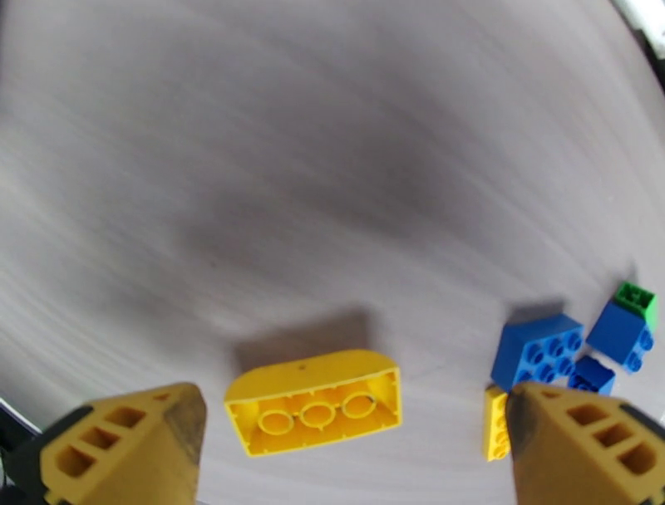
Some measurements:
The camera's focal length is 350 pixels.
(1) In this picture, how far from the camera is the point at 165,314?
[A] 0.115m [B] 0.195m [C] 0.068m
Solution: A
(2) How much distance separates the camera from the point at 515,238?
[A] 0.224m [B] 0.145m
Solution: B
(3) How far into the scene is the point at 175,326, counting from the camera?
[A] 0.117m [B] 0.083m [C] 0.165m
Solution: A
